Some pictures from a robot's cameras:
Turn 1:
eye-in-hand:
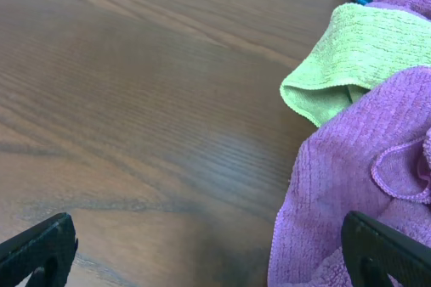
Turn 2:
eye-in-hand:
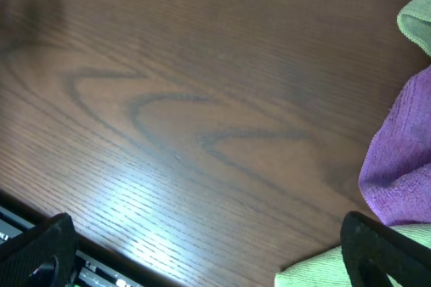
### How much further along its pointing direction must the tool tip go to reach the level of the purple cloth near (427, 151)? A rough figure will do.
16 centimeters

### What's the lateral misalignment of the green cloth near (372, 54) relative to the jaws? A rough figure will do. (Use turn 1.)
right 14 centimeters

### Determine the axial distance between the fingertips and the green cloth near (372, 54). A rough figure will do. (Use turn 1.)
16 centimeters

